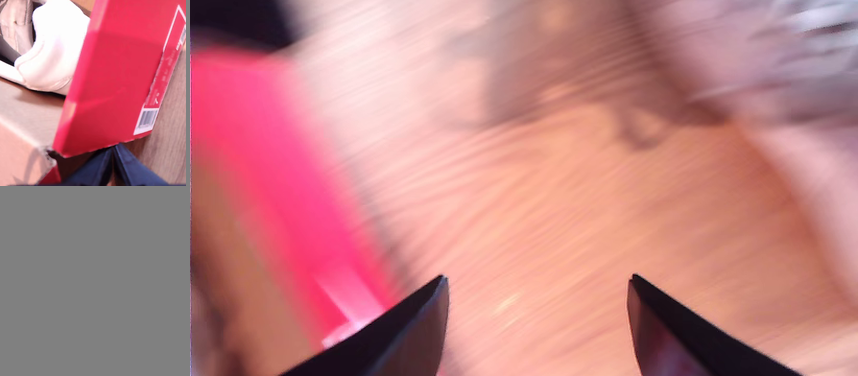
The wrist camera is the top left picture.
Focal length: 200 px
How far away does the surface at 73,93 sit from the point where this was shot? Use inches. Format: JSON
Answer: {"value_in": 3.2}
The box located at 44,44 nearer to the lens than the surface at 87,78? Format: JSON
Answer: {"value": false}
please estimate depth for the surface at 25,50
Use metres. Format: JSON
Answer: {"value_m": 0.215}
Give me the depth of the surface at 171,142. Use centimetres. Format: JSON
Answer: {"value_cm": 16.1}
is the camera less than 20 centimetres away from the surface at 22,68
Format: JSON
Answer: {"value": true}
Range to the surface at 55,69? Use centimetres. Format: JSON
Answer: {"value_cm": 14.2}
